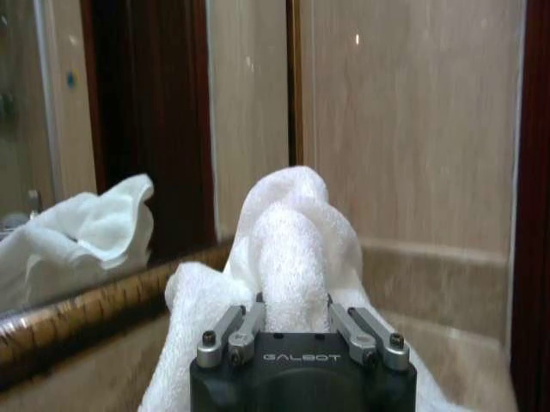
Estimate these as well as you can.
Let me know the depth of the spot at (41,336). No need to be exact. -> Roughly 10 in from the viewpoint.
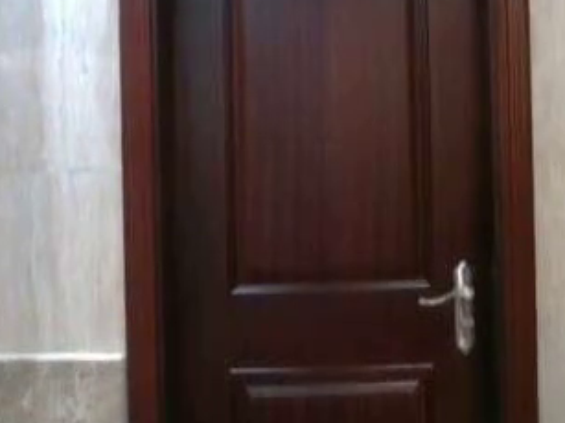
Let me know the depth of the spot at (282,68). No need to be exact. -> Roughly 53 in from the viewpoint.
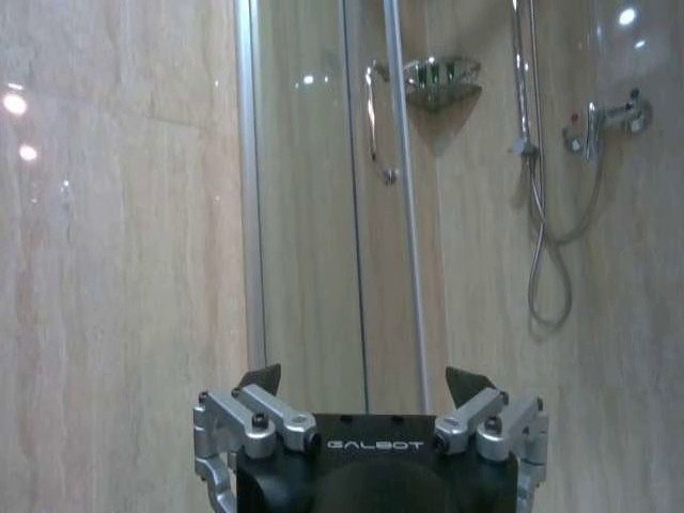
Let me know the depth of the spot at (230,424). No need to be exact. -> Roughly 6 in from the viewpoint.
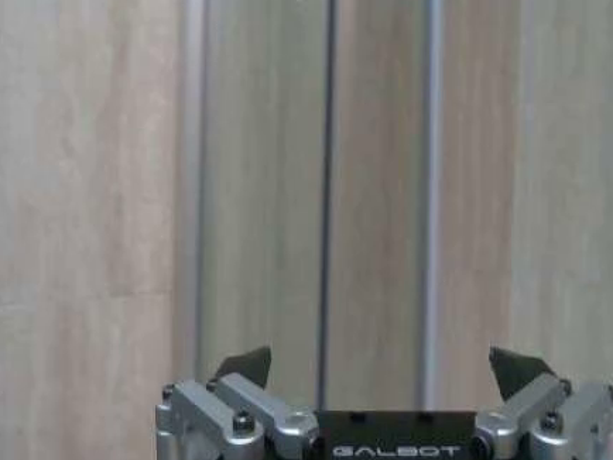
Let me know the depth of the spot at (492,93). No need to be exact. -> Roughly 43 in from the viewpoint.
